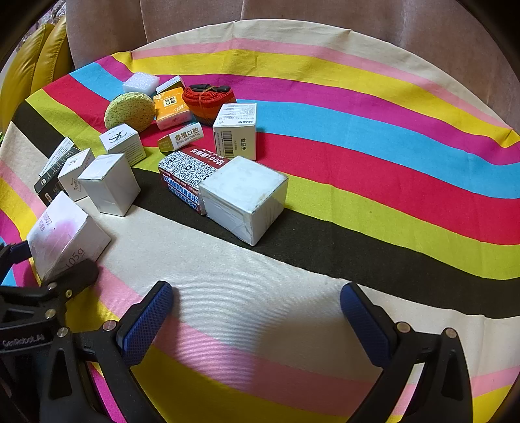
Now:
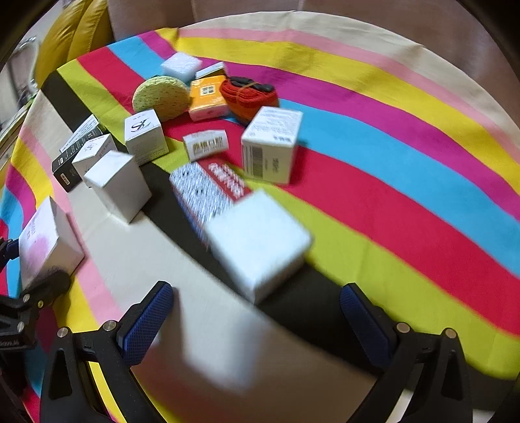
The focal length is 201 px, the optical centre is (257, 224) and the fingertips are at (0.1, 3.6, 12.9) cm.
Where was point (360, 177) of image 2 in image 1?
[314, 145]
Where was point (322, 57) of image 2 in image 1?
[265, 58]
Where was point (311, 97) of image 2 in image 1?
[261, 93]
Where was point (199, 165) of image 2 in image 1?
[182, 152]
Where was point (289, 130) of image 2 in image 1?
[249, 115]
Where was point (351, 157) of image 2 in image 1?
[303, 132]
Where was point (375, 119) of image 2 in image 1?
[317, 99]
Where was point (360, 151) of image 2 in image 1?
[309, 126]
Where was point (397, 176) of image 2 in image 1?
[346, 138]
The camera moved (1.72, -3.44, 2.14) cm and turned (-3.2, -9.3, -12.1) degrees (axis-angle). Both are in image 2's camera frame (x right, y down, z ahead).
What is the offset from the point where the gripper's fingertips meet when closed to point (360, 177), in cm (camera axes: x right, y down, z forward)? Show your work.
Same point in image 1: (314, 145)
Lens distortion: significant, but it mostly cancels in the depth
Corrected for the turn = (314, 145) rotated by (3.2, 9.3, 12.1) degrees = (371, 144)
Parallax in y = 144 - 177 = -33 px
Pixels from centre = 144 - 224 = -80 px
Depth = (focal length * move down - pixels from centre * move ahead) / parallax = (201 * (-3.44) - (-80) * 2.14) / (-33) = (-691.44 - (-171.2)) / (-33) = -520.24 / (-33) = 15.8 cm
Right of the camera ≈ 9.1 cm
Down from the camera ≈ -4.2 cm
From the fingertips = (right, down, depth) - fingertips = (9.1, -4.2, 15.8) - (0.1, 3.6, 12.9) = (9.0, -7.8, 2.9) cm
Would the fingertips close on that exact spot? no
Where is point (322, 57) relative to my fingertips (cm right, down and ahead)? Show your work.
Same point in image 1: (265, 58)
Lens distortion: too large to triangulate
Depth by eye ≈ 15.5 cm
Right of the camera ≈ 7.1 cm
Down from the camera ≈ -18.3 cm
From the fingertips = (right, down, depth) - fingertips = (7.1, -18.3, 15.5) - (0.1, 3.6, 12.9) = (7.0, -21.9, 2.6) cm
Would the fingertips close on that exact spot? no
